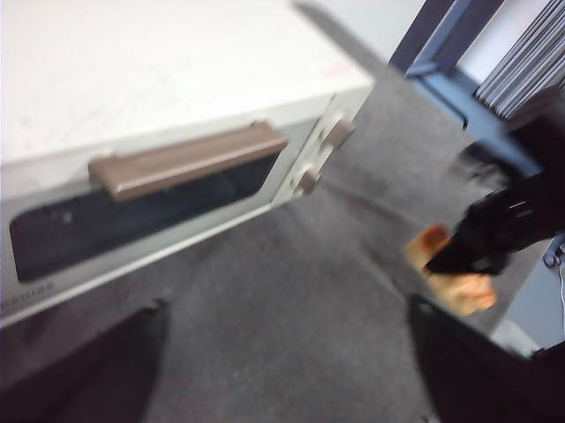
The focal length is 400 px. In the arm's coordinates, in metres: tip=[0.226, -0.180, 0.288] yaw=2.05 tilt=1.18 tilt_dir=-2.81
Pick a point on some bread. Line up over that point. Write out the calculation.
Bread: pixel (463, 292)
Spot straight below the gripper: below the image
Error right in the image ≈ 0.272 m
Error up in the image ≈ 0.190 m
Image right, in the arm's axes = (cos(yaw), sin(yaw)) = (cos(2.05), sin(2.05)) = (-0.461, 0.887)
Image up, in the arm's axes = (-sin(yaw), cos(yaw)) = (-0.887, -0.461)
Move = error right × image right + error up × image up = 0.272 × (-0.461, 0.887) + 0.190 × (-0.887, -0.461) = (-0.294, 0.154) m
Goal = tip + move = (0.226, -0.180) + (-0.294, 0.154) = (-0.068, -0.026) m
Length of the move = √((-0.294)² + 0.154²) = 0.332 m
Lined up to begin with (within 0.02 m)? 0.332 ≥ 0.02, so no
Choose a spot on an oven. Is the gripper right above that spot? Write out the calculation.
Oven: pixel (160, 62)
Spot straight below the gripper: below the image
Error right in the image ≈ -0.079 m
Error up in the image ≈ 0.198 m
Image right, in the arm's axes = (cos(yaw), sin(yaw)) = (cos(2.05), sin(2.05)) = (-0.461, 0.887)
Image up, in the arm's axes = (-sin(yaw), cos(yaw)) = (-0.887, -0.461)
Move = error right × image right + error up × image up = -0.079 × (-0.461, 0.887) + 0.198 × (-0.887, -0.461) = (-0.139, -0.161) m
Goal = tip + move = (0.226, -0.180) + (-0.139, -0.161) = (0.087, -0.341) m
Length of the move = √((-0.139)² + (-0.161)²) = 0.213 m
Lined up (within 0.02 m)? 0.213 ≥ 0.02, so no
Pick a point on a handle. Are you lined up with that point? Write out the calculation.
Handle: pixel (186, 159)
Spot straight below the gripper: below the image
Error right in the image ≈ -0.046 m
Error up in the image ≈ 0.130 m
Image right, in the arm's axes = (cos(yaw), sin(yaw)) = (cos(2.05), sin(2.05)) = (-0.461, 0.887)
Image up, in the arm's axes = (-sin(yaw), cos(yaw)) = (-0.887, -0.461)
Move = error right × image right + error up × image up = -0.046 × (-0.461, 0.887) + 0.130 × (-0.887, -0.461) = (-0.094, -0.101) m
Goal = tip + move = (0.226, -0.180) + (-0.094, -0.101) = (0.132, -0.281) m
Length of the move = √((-0.094)² + (-0.101)²) = 0.138 m
Lined up (within 0.02 m)? 0.138 ≥ 0.02, so no
